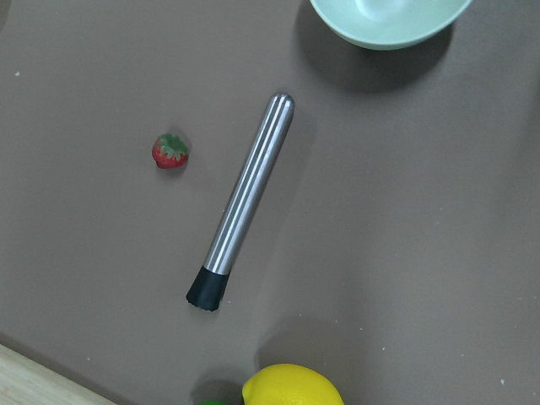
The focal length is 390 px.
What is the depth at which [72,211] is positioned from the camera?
1.347 ft

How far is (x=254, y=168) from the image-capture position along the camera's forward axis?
34.5 cm

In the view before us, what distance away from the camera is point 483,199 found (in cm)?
32.3

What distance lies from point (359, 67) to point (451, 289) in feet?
0.682

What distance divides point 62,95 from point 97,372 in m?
0.293

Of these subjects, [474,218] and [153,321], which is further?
[153,321]

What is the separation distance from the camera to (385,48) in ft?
0.982

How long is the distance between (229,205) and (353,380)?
7.50 inches

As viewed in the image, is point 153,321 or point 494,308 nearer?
point 494,308

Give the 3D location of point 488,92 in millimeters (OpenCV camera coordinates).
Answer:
(180, -90, 322)

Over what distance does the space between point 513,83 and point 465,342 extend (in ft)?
0.714

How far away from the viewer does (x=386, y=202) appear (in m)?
0.340

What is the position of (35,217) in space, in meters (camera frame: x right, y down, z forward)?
(-0.254, 0.017, 0.421)

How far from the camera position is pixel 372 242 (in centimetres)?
34.3

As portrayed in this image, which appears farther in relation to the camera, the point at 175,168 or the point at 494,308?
the point at 175,168

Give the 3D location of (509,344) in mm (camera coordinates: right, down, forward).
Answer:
(195, 118, 318)

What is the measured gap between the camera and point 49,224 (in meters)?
0.417

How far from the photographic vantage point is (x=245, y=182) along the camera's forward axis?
0.346 m

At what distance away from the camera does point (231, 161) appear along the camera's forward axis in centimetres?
37.1

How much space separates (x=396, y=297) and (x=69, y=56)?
0.406m

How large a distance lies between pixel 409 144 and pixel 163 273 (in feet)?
0.858
